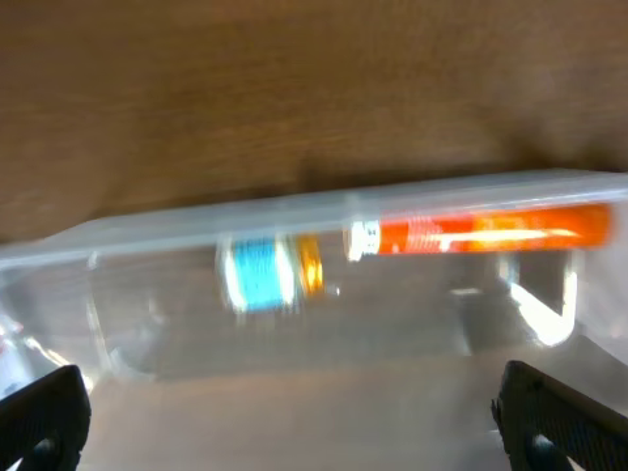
xyz of the orange tube relative to the camera, in centimetres, axes x forward, y left, z up.
(22.2, -14.4, 0.5)
